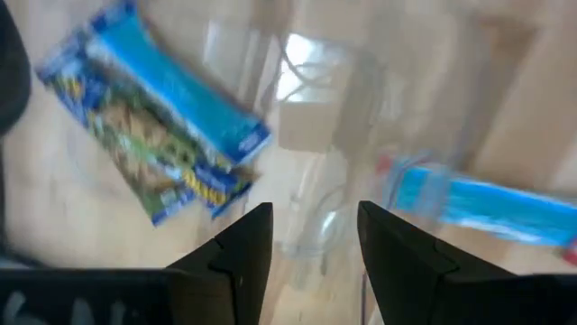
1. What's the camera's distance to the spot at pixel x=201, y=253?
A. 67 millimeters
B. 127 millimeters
A
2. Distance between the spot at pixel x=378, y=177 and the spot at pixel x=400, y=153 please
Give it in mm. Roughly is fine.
21 millimeters.
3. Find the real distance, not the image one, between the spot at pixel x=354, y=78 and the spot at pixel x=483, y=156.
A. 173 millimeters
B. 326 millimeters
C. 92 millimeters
C
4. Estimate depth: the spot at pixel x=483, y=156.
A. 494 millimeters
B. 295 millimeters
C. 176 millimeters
C
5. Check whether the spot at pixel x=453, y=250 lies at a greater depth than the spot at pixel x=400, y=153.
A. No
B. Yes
A
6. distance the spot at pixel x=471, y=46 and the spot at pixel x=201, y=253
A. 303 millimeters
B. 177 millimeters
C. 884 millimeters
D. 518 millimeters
B
